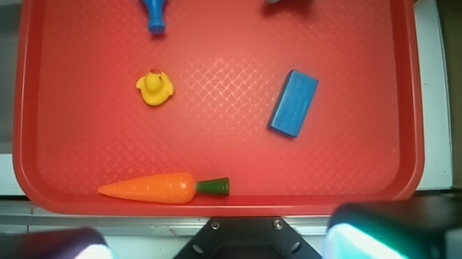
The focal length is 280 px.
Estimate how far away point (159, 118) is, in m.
0.286
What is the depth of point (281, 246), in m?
0.267
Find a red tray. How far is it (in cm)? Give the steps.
Position in the image: (410, 106)
Edges: (16, 76), (419, 76)
Size in pixels = 419 - 16 = 403 px
Real size: about 41.1 cm
Depth = focal length * real size / size in pixels = 280 * 41.1 / 403 = 28.6 cm
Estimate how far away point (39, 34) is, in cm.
28.5
